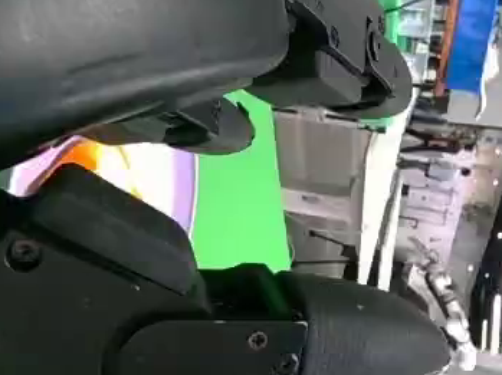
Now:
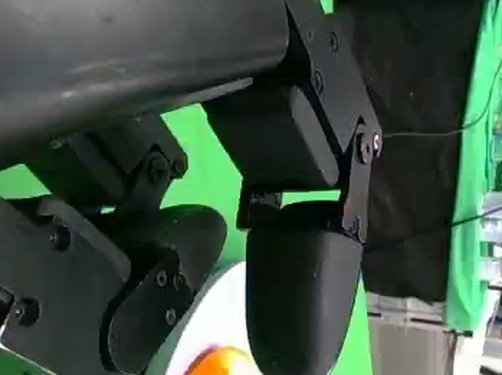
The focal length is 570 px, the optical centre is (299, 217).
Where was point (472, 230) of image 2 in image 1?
[391, 23]
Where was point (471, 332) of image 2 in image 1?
[384, 129]
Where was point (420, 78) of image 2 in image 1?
out of view
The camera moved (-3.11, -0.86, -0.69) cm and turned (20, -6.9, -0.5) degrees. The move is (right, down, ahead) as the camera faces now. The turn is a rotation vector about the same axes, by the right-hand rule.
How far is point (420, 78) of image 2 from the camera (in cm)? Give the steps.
Match in image 1: out of view, so can't triangulate
Depth ≈ 91.8 cm
